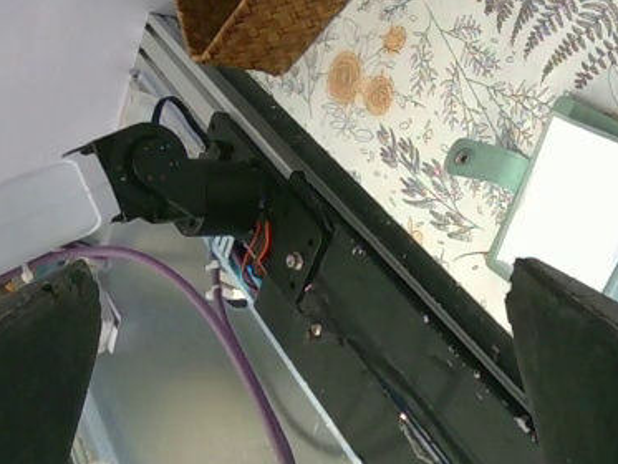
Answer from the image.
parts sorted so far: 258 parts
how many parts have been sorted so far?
258 parts

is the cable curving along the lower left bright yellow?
no, it's purple

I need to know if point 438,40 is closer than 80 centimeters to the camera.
yes

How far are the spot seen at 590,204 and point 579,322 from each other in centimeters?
25.7 centimeters

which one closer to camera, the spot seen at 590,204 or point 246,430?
the spot seen at 590,204

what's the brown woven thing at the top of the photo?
a wicker basket

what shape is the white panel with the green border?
rectangular

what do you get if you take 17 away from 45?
taking 17 away from 45 leaves 28.

